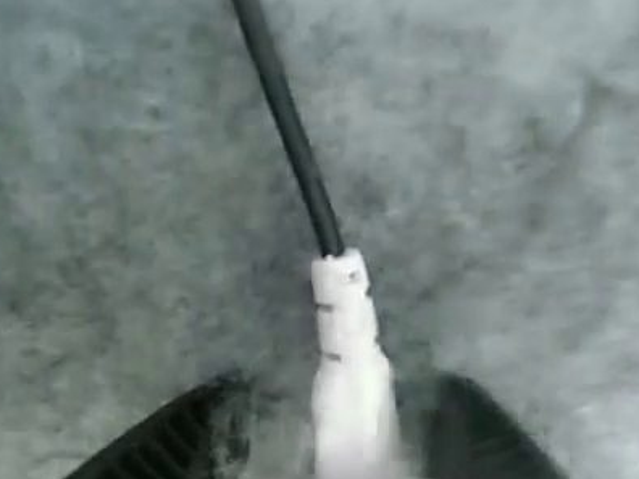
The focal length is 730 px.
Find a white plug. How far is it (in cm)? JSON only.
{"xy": [352, 402], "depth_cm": 11.1}
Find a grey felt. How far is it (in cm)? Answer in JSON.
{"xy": [47, 231], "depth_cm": 10.7}
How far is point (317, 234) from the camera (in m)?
0.108
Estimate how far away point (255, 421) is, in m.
0.119
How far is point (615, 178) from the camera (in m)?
0.109
